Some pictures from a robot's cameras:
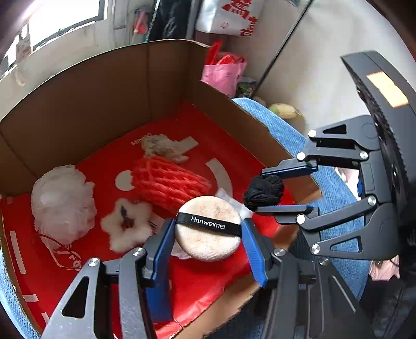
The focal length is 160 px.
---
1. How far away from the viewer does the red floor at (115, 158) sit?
20.1 centimetres.
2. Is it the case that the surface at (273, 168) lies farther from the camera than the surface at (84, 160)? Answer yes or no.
No.
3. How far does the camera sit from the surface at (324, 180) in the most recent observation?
27.6 centimetres.
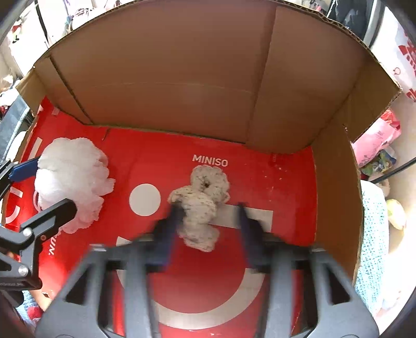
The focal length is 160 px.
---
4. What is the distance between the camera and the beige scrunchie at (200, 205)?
11.5 centimetres.
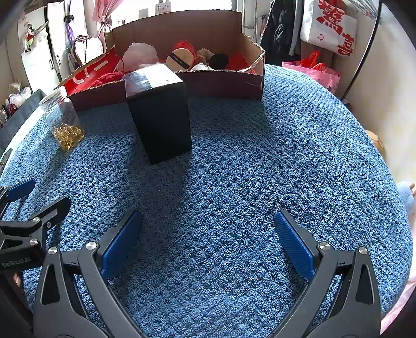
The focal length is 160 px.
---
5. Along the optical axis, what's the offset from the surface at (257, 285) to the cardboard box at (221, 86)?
10.8 centimetres.
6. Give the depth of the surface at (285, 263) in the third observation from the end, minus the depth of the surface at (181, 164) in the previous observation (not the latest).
-9.9 centimetres.
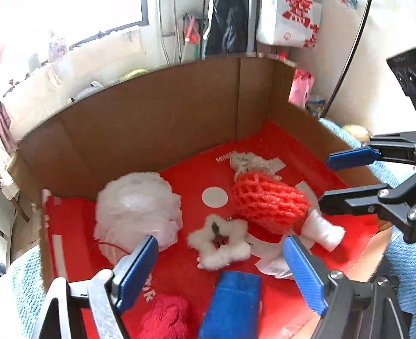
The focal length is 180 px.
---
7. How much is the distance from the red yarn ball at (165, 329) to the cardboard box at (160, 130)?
20.5 centimetres.
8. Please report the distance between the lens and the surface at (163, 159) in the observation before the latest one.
13.8 centimetres.
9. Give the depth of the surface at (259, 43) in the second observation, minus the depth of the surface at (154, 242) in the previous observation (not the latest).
-2.4 centimetres.
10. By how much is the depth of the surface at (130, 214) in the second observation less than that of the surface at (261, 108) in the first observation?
21.1 centimetres.
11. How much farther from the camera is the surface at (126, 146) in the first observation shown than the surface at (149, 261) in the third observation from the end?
15.4 centimetres.
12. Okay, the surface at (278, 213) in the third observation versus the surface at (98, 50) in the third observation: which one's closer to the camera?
The surface at (278, 213) in the third observation.
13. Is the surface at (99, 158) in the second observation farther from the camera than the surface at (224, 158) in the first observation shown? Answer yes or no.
No.
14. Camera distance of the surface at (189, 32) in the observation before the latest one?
30.6 centimetres.
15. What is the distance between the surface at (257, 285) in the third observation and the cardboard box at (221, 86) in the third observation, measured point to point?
20.4 centimetres.
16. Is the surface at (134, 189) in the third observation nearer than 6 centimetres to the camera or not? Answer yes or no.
No.
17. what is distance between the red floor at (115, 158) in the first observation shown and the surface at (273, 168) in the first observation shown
20.7 centimetres.
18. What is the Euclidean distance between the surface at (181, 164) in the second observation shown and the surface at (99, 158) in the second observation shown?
8.5 centimetres.
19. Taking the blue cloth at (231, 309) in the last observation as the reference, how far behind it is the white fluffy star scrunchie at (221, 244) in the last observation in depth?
5.3 centimetres.
